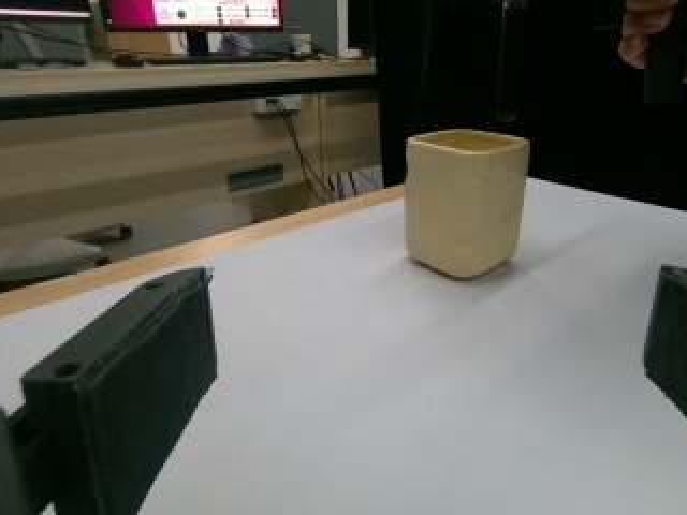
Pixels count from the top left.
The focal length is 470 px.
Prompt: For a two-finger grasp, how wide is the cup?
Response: approximately 99 mm

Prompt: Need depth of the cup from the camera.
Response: approximately 361 mm

